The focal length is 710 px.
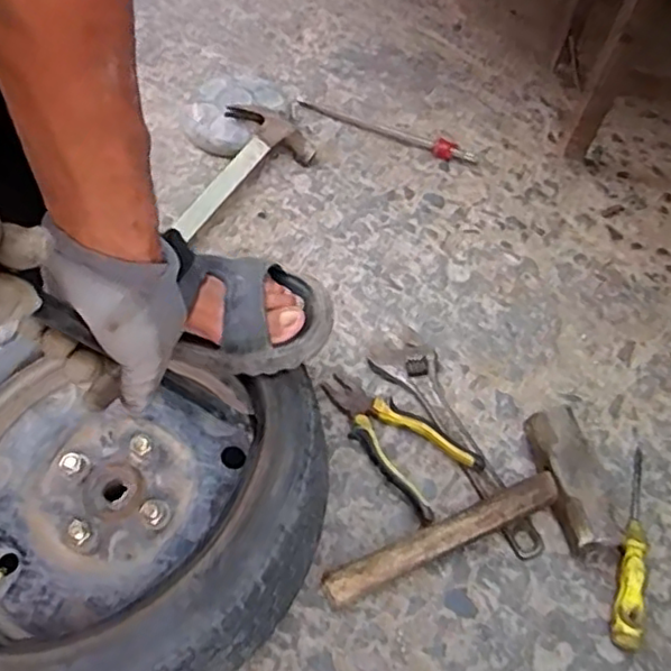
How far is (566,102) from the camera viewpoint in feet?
3.425

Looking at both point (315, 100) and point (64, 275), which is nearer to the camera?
point (64, 275)

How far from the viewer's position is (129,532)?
0.671 meters

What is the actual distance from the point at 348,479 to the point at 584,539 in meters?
0.237

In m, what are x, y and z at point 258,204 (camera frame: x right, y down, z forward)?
(-0.102, -0.174, 0.939)

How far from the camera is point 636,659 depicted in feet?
2.149

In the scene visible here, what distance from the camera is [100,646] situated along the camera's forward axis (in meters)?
0.565

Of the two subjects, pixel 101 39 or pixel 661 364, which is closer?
pixel 101 39

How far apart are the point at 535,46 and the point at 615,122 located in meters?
0.192

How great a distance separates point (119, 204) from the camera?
0.372 m

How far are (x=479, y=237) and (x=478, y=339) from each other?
15.8 cm

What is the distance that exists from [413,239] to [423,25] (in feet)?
1.482

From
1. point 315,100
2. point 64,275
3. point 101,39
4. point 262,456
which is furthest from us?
point 315,100

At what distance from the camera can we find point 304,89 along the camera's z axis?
1.058m

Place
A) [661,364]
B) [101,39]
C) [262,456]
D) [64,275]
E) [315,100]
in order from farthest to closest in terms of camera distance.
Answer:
[315,100] → [661,364] → [262,456] → [64,275] → [101,39]

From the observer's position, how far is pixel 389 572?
664 millimetres

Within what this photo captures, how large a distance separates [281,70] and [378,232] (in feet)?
1.151

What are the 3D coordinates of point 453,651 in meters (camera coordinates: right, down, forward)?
(0.110, 0.294, 0.661)

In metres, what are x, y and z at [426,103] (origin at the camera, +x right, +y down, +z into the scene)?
(0.136, -0.346, 1.051)

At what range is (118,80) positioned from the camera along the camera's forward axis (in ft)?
1.119

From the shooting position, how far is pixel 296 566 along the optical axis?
0.617 m

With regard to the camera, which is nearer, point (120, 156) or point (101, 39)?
point (101, 39)

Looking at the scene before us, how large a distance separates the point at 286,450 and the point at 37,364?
0.960 ft
